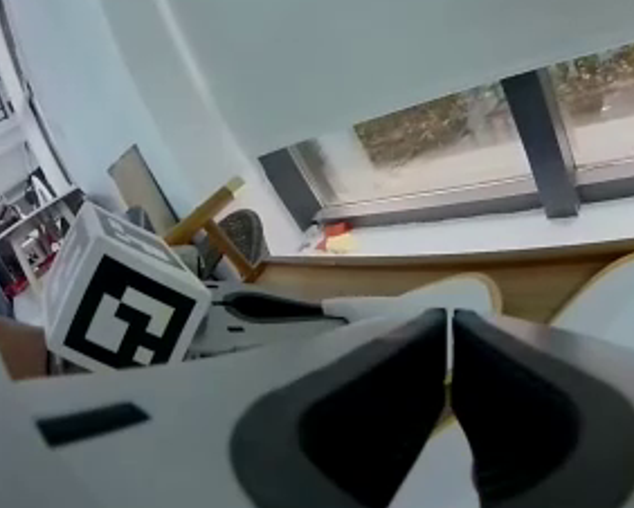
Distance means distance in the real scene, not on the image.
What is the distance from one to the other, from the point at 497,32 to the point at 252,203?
97.5 cm

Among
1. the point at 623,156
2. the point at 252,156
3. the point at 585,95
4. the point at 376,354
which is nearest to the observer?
the point at 376,354

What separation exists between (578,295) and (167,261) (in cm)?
26.2

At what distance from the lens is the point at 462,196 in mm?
853

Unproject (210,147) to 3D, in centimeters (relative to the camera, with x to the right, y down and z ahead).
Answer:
(-36.0, -32.6, 112.0)

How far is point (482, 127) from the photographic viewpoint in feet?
2.746

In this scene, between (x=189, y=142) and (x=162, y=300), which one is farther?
(x=189, y=142)

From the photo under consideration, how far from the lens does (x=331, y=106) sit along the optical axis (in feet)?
2.526

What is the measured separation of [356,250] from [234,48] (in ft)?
2.271

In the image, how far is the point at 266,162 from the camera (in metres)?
1.223

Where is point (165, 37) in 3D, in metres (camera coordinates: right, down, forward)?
(-0.534, -0.632, 0.975)

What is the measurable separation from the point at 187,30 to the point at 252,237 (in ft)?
2.303

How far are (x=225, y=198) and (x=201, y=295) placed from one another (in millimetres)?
404

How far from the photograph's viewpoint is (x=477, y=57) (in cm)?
46.7

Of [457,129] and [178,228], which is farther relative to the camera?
[457,129]

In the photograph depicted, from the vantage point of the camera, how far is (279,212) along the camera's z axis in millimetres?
1291

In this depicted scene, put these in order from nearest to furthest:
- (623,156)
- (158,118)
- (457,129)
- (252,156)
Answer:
(623,156), (457,129), (158,118), (252,156)

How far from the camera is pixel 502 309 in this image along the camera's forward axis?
0.828ft

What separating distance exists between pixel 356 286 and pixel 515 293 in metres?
0.190

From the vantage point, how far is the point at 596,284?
0.619 ft

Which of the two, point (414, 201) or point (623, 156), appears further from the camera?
point (414, 201)

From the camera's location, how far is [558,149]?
0.519 m

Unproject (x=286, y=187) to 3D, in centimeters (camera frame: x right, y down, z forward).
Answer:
(-11.6, -23.6, 128.0)
